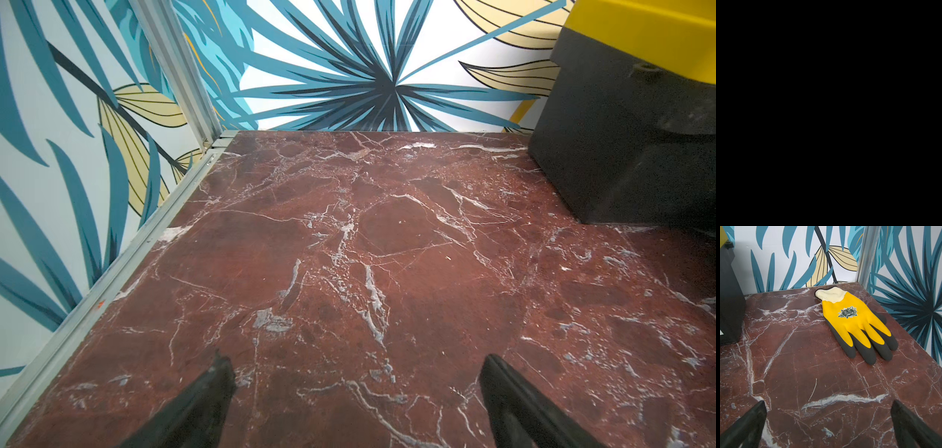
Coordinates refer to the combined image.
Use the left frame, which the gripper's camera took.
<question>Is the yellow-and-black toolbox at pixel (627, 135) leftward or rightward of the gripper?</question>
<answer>Right.</answer>
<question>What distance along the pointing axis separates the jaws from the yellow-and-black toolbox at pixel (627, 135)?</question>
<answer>14.9cm.</answer>
